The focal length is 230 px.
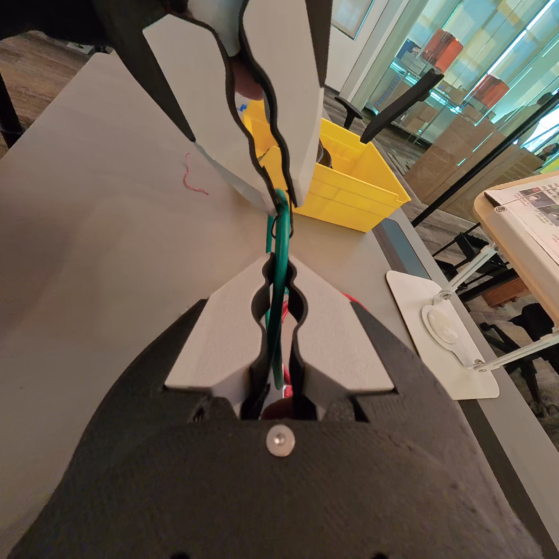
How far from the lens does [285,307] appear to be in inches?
11.68

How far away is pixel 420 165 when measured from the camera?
3100 millimetres

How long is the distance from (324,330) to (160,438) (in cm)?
5.4

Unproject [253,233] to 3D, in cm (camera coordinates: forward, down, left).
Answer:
(35.4, -6.9, 3.9)

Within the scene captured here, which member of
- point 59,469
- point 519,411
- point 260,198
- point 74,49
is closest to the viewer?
point 260,198

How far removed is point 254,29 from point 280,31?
1.0 centimetres

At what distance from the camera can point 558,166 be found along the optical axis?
3.819m

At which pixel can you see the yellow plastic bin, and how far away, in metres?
[348, 181], 0.375 metres

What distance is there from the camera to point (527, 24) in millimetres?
3852

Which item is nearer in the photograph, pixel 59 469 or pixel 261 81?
pixel 261 81

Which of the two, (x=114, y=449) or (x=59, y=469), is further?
(x=59, y=469)

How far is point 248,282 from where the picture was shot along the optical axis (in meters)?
0.106

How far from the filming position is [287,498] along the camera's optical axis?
0.137ft

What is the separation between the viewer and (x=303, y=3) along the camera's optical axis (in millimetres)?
92

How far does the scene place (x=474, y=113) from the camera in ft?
8.741

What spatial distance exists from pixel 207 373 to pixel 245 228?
1.013 ft

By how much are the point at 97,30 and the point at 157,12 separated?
12.7cm

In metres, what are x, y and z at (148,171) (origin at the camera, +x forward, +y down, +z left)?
(0.335, -0.154, 0.187)
